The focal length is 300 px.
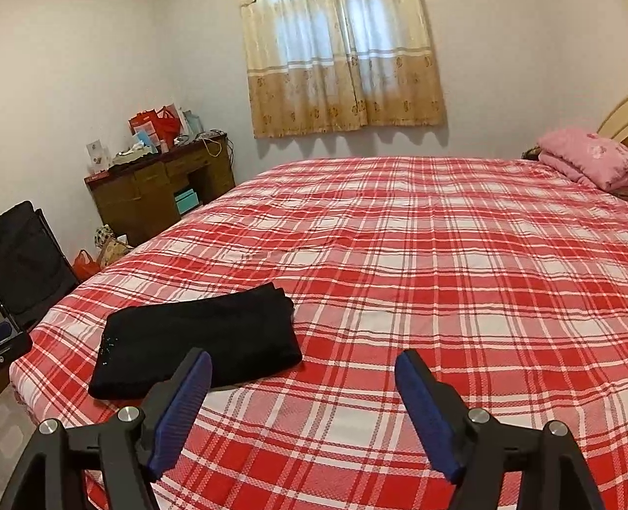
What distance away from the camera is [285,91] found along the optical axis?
7.229 feet

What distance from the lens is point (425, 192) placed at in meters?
0.888

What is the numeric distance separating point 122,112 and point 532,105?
3.291m

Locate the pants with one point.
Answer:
(200, 342)

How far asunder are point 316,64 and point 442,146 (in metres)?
1.155

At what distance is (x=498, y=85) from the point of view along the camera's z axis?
66.82 inches

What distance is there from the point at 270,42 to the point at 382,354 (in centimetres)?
255.1

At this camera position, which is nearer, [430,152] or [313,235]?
[313,235]

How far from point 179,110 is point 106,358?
2.608 m

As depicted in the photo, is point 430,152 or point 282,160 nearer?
point 430,152

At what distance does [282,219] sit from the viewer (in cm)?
80.1

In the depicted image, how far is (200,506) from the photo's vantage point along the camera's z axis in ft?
0.659

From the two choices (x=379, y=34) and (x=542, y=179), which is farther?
(x=379, y=34)

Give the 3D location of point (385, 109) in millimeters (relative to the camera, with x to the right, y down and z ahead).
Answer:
(543, -1097, 2055)

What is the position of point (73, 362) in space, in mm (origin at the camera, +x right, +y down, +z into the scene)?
(-396, 172, 362)

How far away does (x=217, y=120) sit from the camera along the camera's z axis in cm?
254.2

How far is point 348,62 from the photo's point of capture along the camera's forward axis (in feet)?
6.342

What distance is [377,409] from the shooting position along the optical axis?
0.281m
